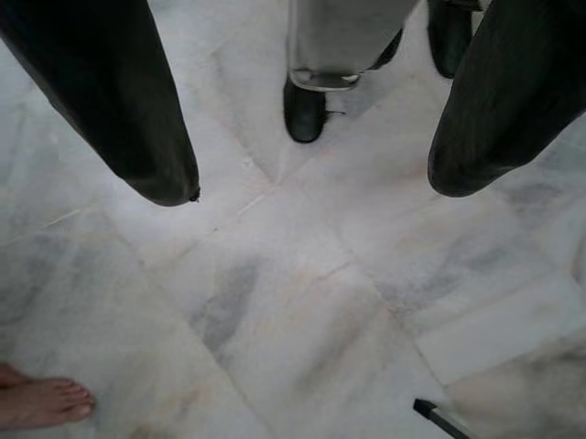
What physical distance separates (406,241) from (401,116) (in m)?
0.22

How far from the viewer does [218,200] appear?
0.67 meters

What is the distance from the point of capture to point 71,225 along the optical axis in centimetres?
68.8

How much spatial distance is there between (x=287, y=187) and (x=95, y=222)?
365 millimetres

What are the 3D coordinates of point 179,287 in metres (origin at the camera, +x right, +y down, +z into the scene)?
(-0.213, 0.119, 0.691)

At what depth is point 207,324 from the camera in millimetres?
695

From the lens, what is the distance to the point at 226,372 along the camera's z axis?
2.304ft

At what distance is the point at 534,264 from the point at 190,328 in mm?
647

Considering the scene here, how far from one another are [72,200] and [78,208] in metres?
0.02

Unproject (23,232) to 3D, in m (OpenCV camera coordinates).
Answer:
(-0.509, 0.016, 0.693)

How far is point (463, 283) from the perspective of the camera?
674 mm

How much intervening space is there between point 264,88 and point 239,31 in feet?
0.34

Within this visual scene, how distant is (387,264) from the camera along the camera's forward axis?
26.63 inches

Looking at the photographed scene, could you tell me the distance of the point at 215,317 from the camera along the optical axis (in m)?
0.69

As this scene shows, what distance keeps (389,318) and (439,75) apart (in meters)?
0.44

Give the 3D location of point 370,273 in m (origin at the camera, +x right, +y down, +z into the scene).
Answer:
(0.143, 0.090, 0.678)

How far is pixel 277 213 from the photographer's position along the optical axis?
0.67 m

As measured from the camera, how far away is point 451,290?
0.68m
